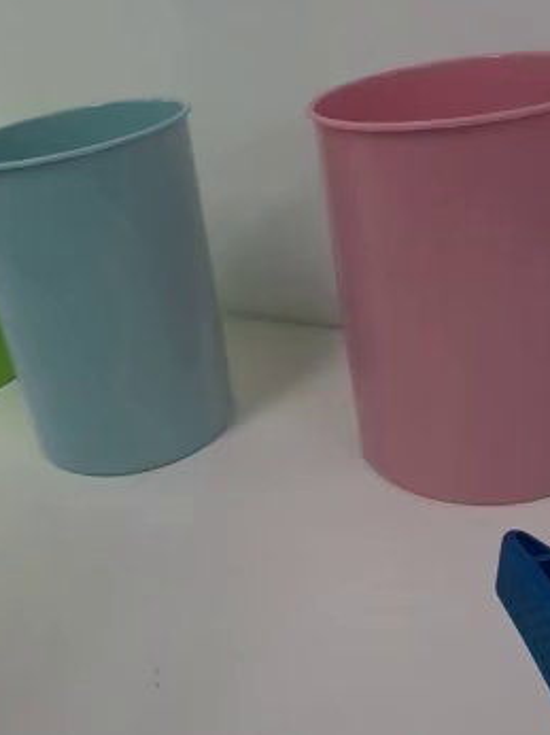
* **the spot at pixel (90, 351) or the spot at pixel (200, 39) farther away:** The spot at pixel (200, 39).
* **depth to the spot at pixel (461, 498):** 0.494 m.
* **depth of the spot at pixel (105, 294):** 0.506 m.
